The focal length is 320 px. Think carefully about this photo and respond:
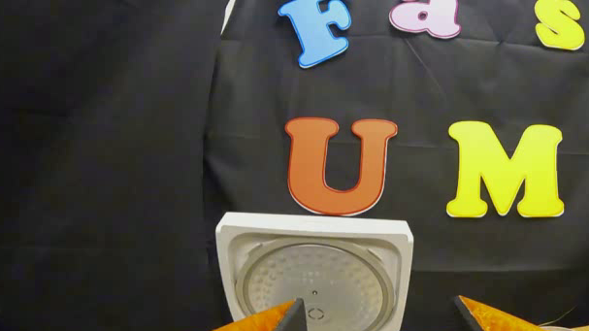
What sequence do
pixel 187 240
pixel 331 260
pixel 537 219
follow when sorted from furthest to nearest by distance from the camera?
pixel 187 240 → pixel 537 219 → pixel 331 260

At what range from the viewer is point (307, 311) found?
1.154ft

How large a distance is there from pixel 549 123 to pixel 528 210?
0.30m

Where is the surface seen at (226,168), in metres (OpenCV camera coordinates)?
(-0.205, 0.009, 0.910)

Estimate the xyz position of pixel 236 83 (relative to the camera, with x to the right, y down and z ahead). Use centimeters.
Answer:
(-19.5, -28.2, 93.2)

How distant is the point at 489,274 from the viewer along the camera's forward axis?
65.6cm

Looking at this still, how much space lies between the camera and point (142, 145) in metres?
0.76

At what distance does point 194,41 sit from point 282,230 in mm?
790

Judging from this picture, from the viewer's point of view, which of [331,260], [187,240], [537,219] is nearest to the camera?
[331,260]

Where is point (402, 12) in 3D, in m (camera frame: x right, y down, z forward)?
(0.297, -0.548, 0.812)

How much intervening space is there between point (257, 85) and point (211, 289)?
719 millimetres

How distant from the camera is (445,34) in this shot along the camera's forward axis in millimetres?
766

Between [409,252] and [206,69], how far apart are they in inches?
33.26

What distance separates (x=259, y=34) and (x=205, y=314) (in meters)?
1.02

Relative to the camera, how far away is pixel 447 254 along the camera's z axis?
71.2 cm

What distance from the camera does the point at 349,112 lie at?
2.771ft

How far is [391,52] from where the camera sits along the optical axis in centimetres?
82.1

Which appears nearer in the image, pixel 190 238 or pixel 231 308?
pixel 231 308

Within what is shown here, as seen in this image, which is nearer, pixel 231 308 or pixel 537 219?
pixel 231 308

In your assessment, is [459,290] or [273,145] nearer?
[459,290]

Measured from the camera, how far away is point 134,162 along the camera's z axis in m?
0.74

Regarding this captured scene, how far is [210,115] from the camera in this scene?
3.070 ft

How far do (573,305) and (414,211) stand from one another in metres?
0.61
